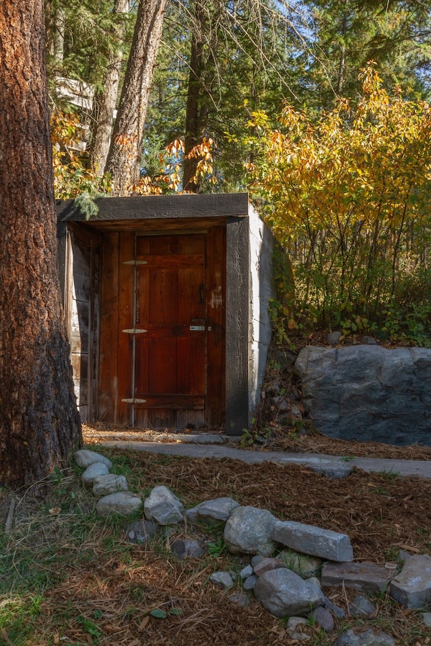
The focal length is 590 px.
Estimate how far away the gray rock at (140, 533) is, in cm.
320.7
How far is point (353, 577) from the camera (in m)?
2.76
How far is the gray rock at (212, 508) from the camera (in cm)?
328.1
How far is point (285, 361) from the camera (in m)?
6.21
